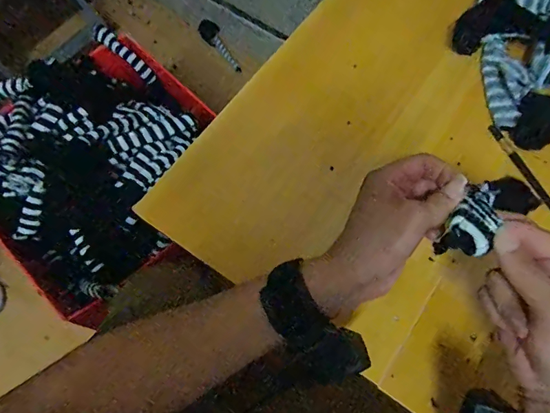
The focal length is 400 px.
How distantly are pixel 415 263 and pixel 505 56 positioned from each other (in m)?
0.291

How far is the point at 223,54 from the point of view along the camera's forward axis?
128.4 centimetres

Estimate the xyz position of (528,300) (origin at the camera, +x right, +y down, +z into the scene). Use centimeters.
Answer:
(16.2, 6.0, 24.8)

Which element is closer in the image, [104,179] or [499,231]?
[499,231]

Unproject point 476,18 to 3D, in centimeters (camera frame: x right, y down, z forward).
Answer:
(23.4, -21.6, 46.6)

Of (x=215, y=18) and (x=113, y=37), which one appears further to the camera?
(x=215, y=18)

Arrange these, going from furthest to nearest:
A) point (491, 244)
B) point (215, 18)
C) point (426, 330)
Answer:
1. point (215, 18)
2. point (426, 330)
3. point (491, 244)

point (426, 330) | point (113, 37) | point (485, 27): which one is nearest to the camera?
point (426, 330)

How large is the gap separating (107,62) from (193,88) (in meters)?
0.647

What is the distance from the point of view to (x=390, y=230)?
283 millimetres

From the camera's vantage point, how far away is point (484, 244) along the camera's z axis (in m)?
0.267

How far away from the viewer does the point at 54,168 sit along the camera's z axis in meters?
0.555

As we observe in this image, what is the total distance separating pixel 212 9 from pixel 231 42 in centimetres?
10.0

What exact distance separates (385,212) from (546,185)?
0.828 feet

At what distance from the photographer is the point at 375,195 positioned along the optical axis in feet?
0.959

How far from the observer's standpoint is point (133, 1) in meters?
1.189

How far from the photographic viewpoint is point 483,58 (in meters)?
0.491

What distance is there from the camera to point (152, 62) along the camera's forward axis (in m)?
0.745

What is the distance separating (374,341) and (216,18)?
44.46 inches

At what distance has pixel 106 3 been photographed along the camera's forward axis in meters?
1.159

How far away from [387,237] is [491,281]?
0.083 m

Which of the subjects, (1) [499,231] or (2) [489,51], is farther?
(2) [489,51]

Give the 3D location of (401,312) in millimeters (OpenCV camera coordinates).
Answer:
(119, 99, 368)
